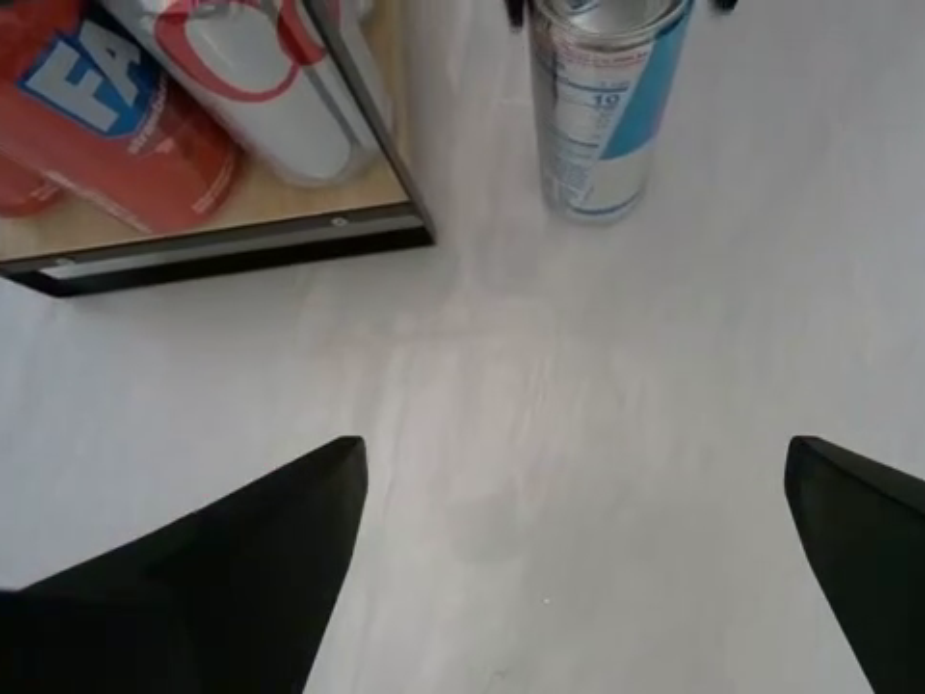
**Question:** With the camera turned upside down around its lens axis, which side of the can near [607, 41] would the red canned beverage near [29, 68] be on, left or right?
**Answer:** right

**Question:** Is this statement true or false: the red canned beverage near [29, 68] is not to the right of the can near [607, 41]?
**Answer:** true

